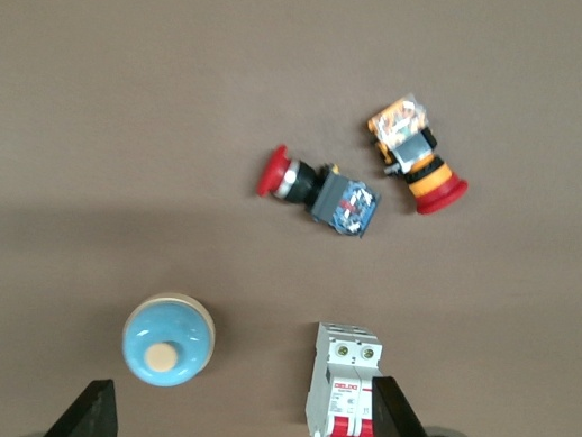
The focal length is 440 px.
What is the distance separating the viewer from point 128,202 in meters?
0.306

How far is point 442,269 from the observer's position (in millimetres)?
333

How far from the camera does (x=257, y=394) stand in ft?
1.078

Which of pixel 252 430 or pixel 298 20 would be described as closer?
pixel 298 20

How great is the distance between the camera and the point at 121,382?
0.318m

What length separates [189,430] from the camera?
326 millimetres

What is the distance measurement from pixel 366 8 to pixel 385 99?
0.065 meters

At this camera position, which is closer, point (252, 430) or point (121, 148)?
point (121, 148)

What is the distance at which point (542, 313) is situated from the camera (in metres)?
0.345

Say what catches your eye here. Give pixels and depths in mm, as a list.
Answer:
- bell [169, 339]: 280 mm

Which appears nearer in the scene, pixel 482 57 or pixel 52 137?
pixel 52 137

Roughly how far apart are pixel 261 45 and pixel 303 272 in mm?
165

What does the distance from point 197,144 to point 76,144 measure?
84mm

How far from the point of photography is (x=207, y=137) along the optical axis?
12.11 inches

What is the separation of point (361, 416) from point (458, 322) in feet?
0.389

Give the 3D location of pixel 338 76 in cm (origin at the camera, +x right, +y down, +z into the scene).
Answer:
(3.4, -10.1, 31.3)

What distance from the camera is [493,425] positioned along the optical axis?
35.0cm

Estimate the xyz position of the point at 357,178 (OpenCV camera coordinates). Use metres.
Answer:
(0.048, -0.029, 0.320)
